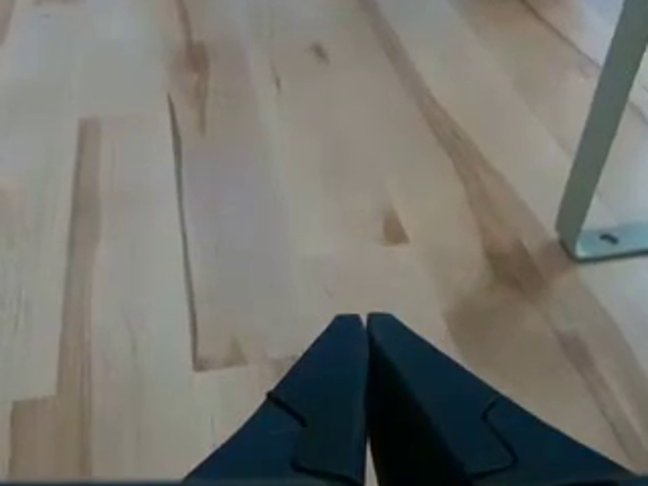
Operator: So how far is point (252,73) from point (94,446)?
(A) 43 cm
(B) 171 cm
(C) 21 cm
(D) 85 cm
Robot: (C)
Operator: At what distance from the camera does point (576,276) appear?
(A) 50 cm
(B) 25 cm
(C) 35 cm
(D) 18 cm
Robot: (B)
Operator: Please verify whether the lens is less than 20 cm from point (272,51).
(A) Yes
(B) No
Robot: (B)
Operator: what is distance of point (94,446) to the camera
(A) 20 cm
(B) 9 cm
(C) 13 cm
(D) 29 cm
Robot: (A)
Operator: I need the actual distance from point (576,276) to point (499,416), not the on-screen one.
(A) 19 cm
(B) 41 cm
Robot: (A)
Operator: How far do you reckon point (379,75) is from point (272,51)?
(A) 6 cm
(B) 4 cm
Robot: (A)
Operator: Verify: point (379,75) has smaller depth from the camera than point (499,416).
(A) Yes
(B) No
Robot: (B)
